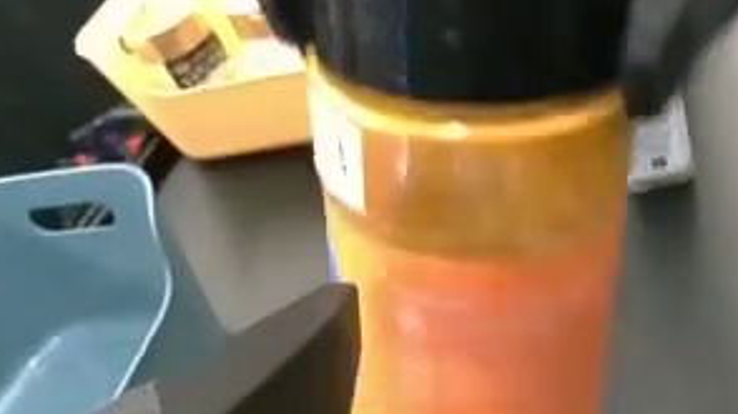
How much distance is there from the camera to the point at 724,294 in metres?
0.39

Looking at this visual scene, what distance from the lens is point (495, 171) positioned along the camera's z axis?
9.7 centimetres

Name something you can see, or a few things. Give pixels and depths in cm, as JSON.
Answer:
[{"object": "orange jar", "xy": [460, 339], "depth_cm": 11.4}]

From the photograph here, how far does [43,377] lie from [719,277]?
1.357 feet

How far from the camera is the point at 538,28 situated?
89 millimetres

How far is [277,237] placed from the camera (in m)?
0.57

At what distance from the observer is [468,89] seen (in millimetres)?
94

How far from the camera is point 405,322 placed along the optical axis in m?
0.12

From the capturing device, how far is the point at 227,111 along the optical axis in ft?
2.01

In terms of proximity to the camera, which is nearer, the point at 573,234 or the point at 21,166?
the point at 573,234

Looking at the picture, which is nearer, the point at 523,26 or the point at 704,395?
the point at 523,26

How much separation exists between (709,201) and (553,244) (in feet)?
1.24

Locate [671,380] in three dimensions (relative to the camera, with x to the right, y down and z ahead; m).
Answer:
(0.145, 0.083, 0.374)

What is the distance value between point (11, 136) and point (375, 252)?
6.142 feet

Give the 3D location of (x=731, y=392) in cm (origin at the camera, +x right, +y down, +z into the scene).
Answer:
(16.7, 8.6, 35.5)

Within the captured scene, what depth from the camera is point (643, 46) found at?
9.1 centimetres

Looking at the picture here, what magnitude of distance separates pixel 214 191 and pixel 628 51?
1.853 feet

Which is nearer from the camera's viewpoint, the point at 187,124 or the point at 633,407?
the point at 633,407
